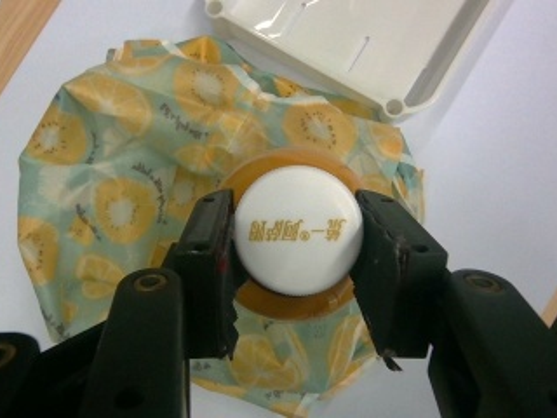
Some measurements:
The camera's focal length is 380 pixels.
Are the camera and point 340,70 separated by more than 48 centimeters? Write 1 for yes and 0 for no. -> 0
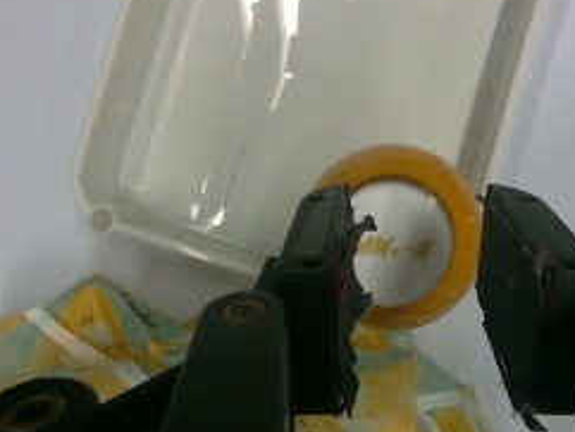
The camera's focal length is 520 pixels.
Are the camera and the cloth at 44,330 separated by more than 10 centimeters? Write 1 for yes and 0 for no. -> 1
